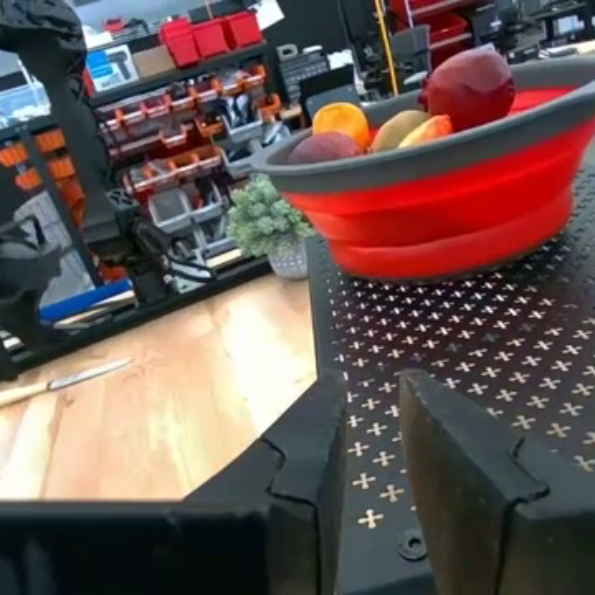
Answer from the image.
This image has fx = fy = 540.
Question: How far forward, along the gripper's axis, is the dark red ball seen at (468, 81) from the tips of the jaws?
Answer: roughly 21.9 centimetres

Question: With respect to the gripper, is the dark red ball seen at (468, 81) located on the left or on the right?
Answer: right

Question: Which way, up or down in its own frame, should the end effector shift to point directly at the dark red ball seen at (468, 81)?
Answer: up

